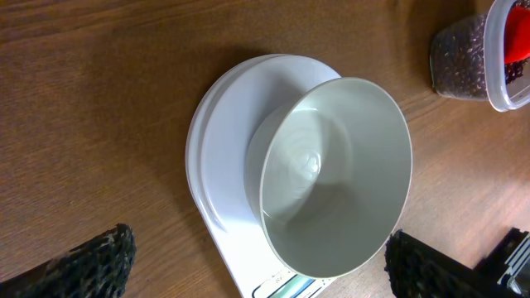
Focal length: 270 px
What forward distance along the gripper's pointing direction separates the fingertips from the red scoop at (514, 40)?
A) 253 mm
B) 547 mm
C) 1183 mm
A)
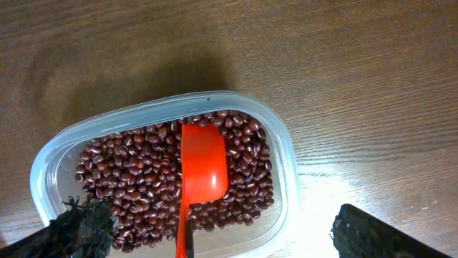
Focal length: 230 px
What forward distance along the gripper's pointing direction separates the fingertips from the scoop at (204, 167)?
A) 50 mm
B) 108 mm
A)
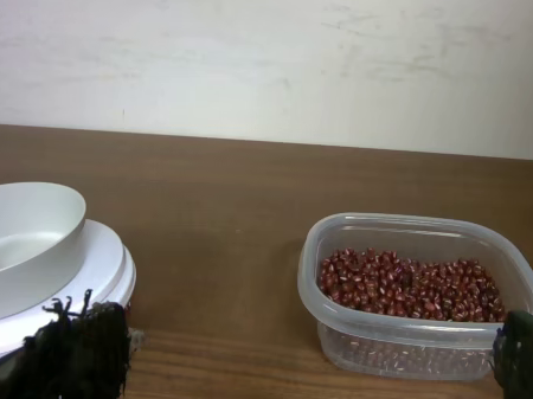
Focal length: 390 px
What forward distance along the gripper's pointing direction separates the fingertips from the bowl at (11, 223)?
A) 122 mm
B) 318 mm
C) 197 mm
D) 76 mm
C)
